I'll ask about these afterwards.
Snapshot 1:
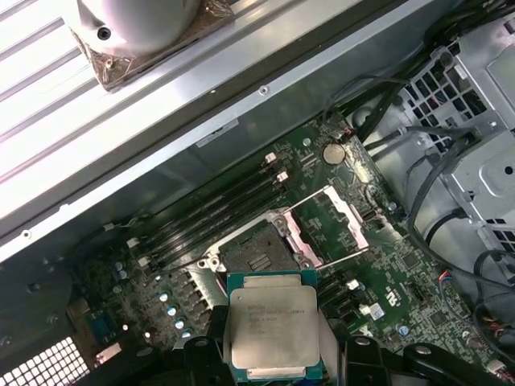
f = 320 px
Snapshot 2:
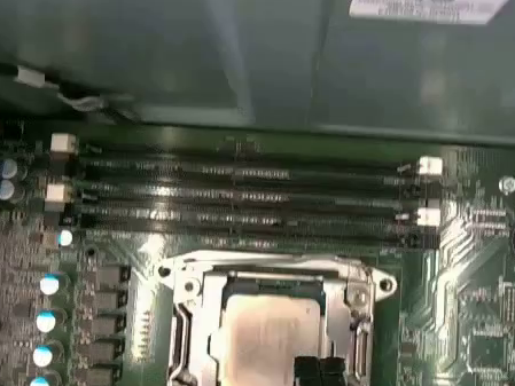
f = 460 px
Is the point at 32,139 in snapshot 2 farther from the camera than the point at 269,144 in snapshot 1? no
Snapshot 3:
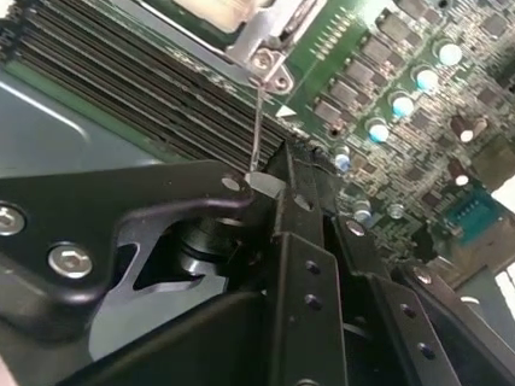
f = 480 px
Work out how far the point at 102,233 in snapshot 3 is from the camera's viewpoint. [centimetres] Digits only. 7.8
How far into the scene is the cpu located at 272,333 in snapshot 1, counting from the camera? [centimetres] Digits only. 15.3
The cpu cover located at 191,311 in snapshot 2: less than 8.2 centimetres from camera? no
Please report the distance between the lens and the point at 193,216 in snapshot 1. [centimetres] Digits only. 30.3
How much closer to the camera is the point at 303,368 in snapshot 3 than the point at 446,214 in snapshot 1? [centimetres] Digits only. 24.5
